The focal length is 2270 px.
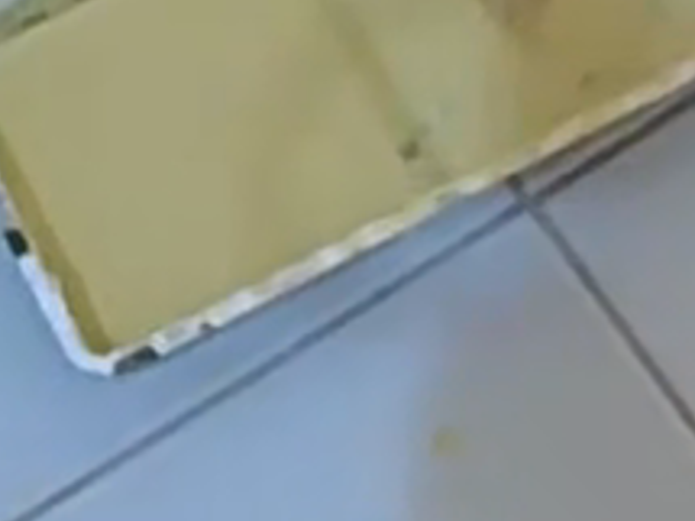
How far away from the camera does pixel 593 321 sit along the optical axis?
2.631 feet

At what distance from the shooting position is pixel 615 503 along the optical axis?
0.78m

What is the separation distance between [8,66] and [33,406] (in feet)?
0.41

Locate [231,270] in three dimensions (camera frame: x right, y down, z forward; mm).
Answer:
(-41, 3, 792)

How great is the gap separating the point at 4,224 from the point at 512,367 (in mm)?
184

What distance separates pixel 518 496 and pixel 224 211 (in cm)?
14.2

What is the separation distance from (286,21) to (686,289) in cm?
17.1

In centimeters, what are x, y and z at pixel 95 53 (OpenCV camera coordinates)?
(-9.1, -7.5, 81.2)

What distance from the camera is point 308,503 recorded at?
776mm

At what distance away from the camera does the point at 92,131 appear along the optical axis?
805 mm

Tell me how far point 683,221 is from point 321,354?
136 mm

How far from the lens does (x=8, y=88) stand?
2.647 ft

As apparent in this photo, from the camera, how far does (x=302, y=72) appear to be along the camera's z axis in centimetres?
81.4

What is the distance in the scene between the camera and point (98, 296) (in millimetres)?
784

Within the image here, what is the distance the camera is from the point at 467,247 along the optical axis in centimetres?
80.4

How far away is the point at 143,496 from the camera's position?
30.57 inches

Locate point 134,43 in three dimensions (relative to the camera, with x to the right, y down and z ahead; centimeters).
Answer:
(-7.7, -7.8, 81.4)

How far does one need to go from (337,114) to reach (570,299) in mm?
104
